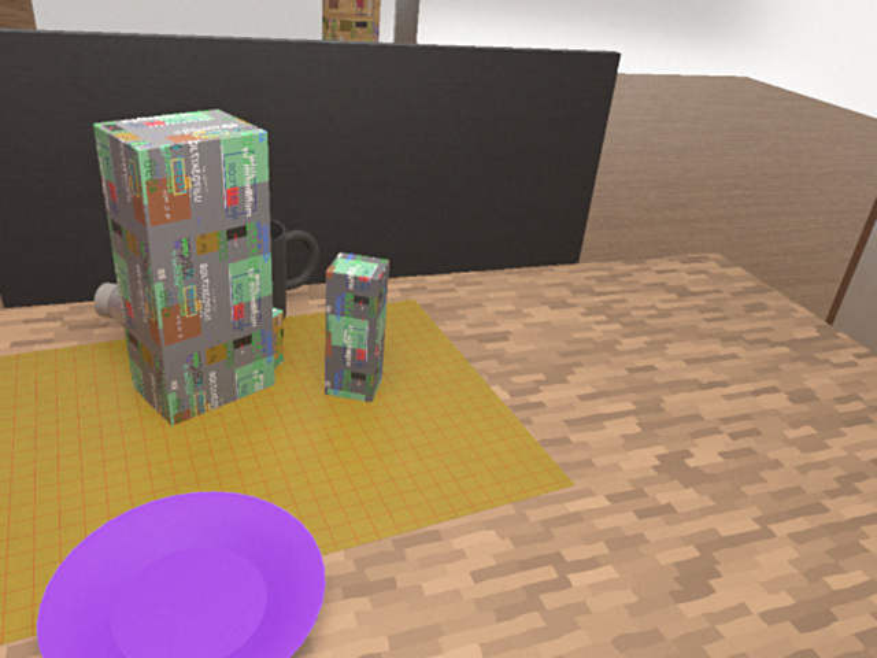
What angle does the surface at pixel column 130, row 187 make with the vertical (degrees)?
0 deg
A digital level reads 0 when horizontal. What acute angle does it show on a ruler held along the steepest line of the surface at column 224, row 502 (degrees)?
24 deg
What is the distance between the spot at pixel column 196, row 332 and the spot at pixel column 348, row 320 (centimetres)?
11.0 centimetres
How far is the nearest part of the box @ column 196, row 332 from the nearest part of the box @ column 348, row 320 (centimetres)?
4.3 centimetres
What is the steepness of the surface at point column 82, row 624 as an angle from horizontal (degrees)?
26 deg
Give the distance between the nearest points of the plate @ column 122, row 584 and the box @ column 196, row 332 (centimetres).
9.5 centimetres
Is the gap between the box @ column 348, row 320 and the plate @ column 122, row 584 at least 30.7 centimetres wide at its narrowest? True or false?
false
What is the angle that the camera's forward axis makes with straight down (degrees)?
60 deg
